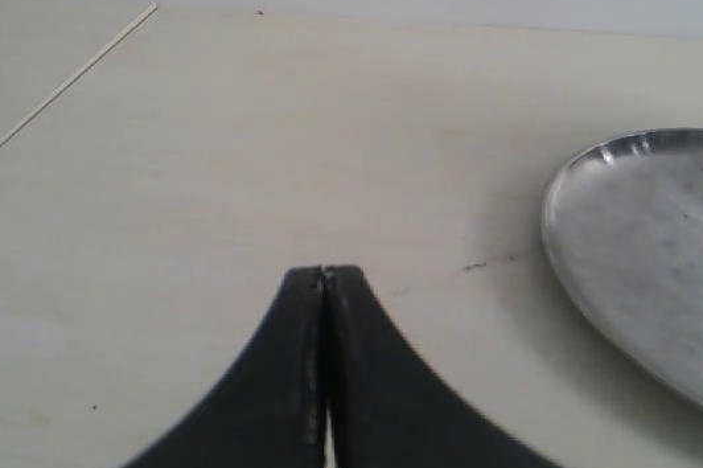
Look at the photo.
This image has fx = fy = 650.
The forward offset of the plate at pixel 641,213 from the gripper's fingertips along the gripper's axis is 265 millimetres.
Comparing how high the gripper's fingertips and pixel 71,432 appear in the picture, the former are higher.
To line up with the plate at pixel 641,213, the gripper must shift right.
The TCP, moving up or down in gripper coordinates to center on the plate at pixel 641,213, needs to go 113 millimetres down.
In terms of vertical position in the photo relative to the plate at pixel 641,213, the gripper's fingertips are further down.
